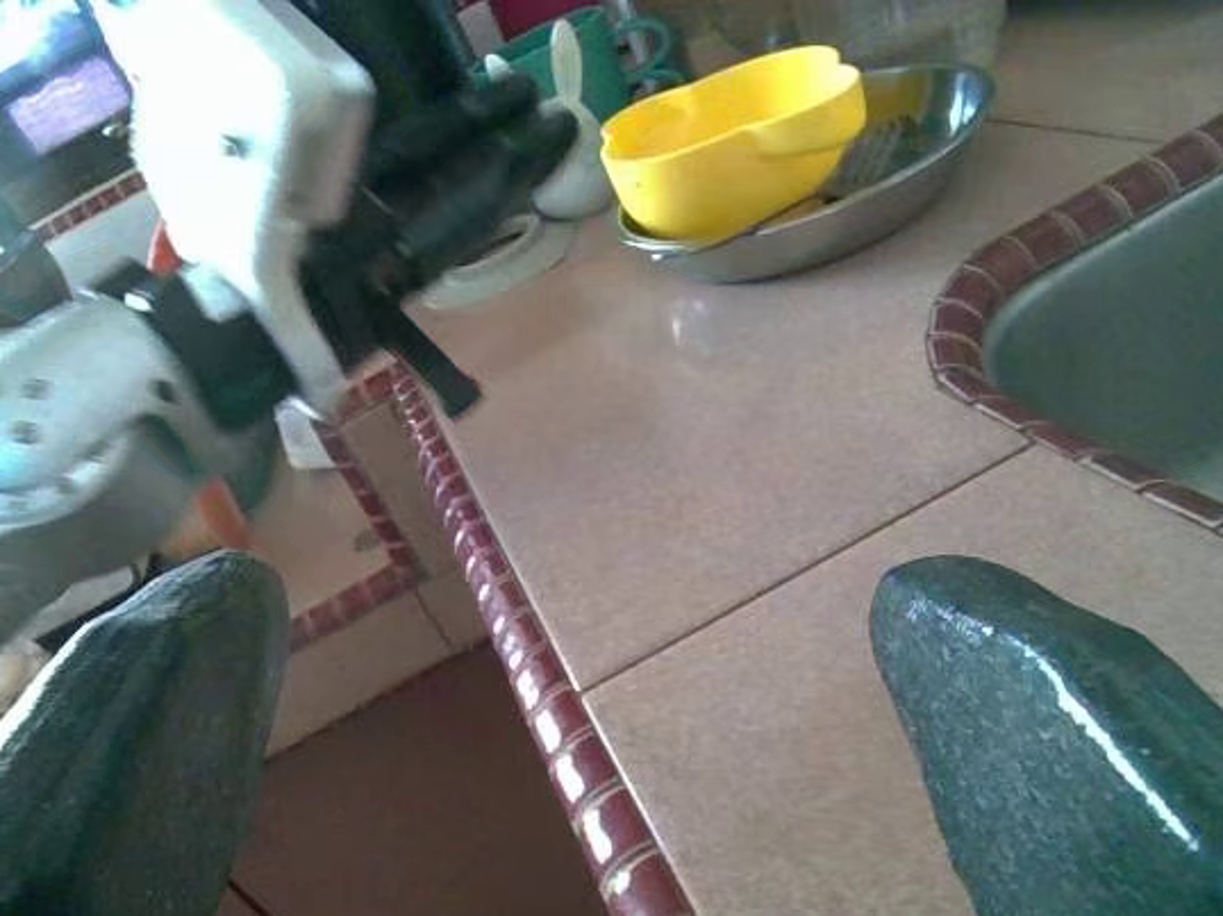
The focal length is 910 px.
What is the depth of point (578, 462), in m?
0.329
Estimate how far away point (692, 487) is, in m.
0.286
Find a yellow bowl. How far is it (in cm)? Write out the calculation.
Pixel: (708, 157)
Endpoints: (617, 193), (863, 102)
Size in the image = sqrt((863 - 617)**2 + (193 - 102)**2) = 262 px
Real size ~ 10.3 cm
Distance from the camera = focal length * real size / size in the image = 910 * 10.3 / 262 = 35.8 cm
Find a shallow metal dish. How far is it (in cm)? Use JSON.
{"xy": [935, 103], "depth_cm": 36.9}
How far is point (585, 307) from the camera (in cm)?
43.2
